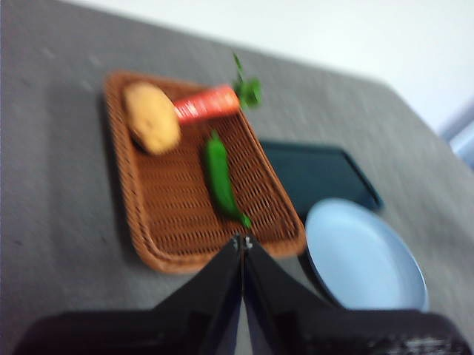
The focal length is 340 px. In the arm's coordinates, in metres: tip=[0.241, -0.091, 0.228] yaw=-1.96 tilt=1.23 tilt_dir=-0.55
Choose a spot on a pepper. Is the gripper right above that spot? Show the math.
Pepper: at (216, 151)
Going straight down, the gripper lands: below the image
Error right in the image: about 0.035 m
Error up in the image: about 0.268 m
Image right, in the arm's axes = (cos(yaw), sin(yaw)) = (cos(-1.96), sin(-1.96)) = (-0.379, -0.925)
Image up, in the arm's axes = (-sin(yaw), cos(yaw)) = (0.925, -0.379)
Move = error right * image right + error up * image up = 0.035 * (-0.379, -0.925) + 0.268 * (0.925, -0.379) = (0.235, -0.134) m
Target = tip + move = (0.241, -0.091) + (0.235, -0.134) = (0.476, -0.225) m
Distance to move = sqrt(0.235^2 + (-0.134)^2) = 0.271 m
Lined up (within 0.02 m)? 0.271 >= 0.02, so no
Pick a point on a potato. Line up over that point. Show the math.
Potato: at (153, 125)
Going straight down, the gripper lands: below the image
Error right in the image: about -0.050 m
Error up in the image: about 0.254 m
Image right, in the arm's axes = (cos(yaw), sin(yaw)) = (cos(-1.96), sin(-1.96)) = (-0.379, -0.925)
Image up, in the arm's axes = (-sin(yaw), cos(yaw)) = (0.925, -0.379)
Move = error right * image right + error up * image up = -0.050 * (-0.379, -0.925) + 0.254 * (0.925, -0.379) = (0.254, -0.050) m
Target = tip + move = (0.241, -0.091) + (0.254, -0.050) = (0.495, -0.141) m
Distance to move = sqrt(0.254^2 + (-0.050)^2) = 0.259 m
Lined up before the move (within 0.02 m)? 0.259 >= 0.02, so no
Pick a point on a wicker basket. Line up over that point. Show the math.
Wicker basket: at (178, 229)
Going straight down, the gripper lands: below the image
Error right in the image: about 0.011 m
Error up in the image: about 0.159 m
Image right, in the arm's axes = (cos(yaw), sin(yaw)) = (cos(-1.96), sin(-1.96)) = (-0.379, -0.925)
Image up, in the arm's axes = (-sin(yaw), cos(yaw)) = (0.925, -0.379)
Move = error right * image right + error up * image up = 0.011 * (-0.379, -0.925) + 0.159 * (0.925, -0.379) = (0.143, -0.070) m
Target = tip + move = (0.241, -0.091) + (0.143, -0.070) = (0.384, -0.161) m
Distance to move = sqrt(0.143^2 + (-0.070)^2) = 0.159 m
Lined up before the move (within 0.02 m)? 0.159 >= 0.02, so no
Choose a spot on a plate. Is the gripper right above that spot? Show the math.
Plate: at (366, 266)
Going straight down, the gripper lands: below the image
Error right in the image: about 0.292 m
Error up in the image: about 0.195 m
Image right, in the arm's axes = (cos(yaw), sin(yaw)) = (cos(-1.96), sin(-1.96)) = (-0.379, -0.925)
Image up, in the arm's axes = (-sin(yaw), cos(yaw)) = (0.925, -0.379)
Move = error right * image right + error up * image up = 0.292 * (-0.379, -0.925) + 0.195 * (0.925, -0.379) = (0.070, -0.344) m
Target = tip + move = (0.241, -0.091) + (0.070, -0.344) = (0.311, -0.435) m
Distance to move = sqrt(0.070^2 + (-0.344)^2) = 0.351 m
Lined up (within 0.02 m)? 0.351 >= 0.02, so no
